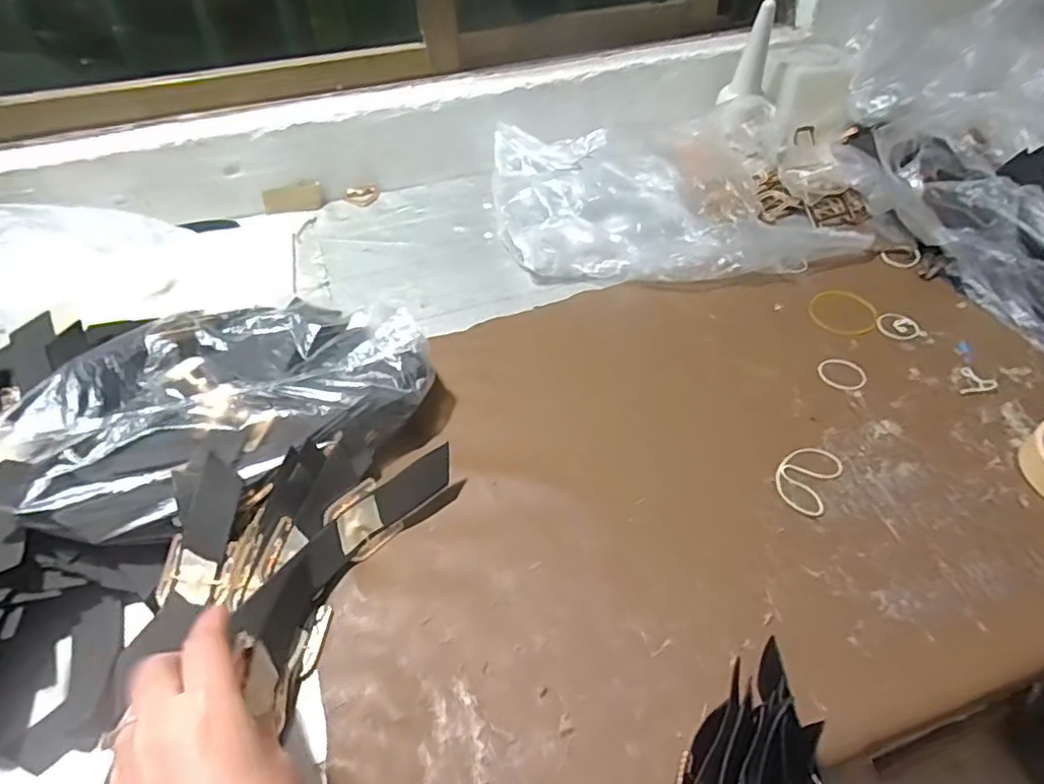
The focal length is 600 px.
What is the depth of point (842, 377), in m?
0.57
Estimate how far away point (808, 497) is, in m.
0.49
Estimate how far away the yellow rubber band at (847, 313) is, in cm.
63.9
